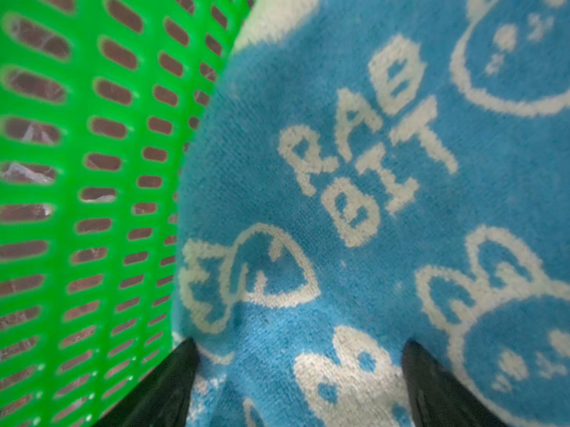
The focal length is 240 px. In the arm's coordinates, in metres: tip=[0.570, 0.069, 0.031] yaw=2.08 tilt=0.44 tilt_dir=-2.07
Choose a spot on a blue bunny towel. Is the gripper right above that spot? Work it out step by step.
Blue bunny towel: pixel (369, 240)
Where the gripper would land: (293, 349)
Gap right in the picture ≈ 0.029 m
Gap up in the picture ≈ 0.041 m
Picture right, in the arm's axes = (cos(yaw), sin(yaw)) = (cos(2.08), sin(2.08)) = (-0.487, 0.873)
Picture up, in the arm's axes = (-sin(yaw), cos(yaw)) = (-0.873, -0.487)
Move = gap right * picture right + gap up * picture up = 0.029 * (-0.487, 0.873) + 0.041 * (-0.873, -0.487) = (-0.050, 0.005) m
Target = tip + move = (0.570, 0.069) + (-0.050, 0.005) = (0.520, 0.074) m
Length of the move = sqrt((-0.050)^2 + 0.005^2) = 0.050 m
Lined up (within 0.02 m)? 0.050 >= 0.02, so no
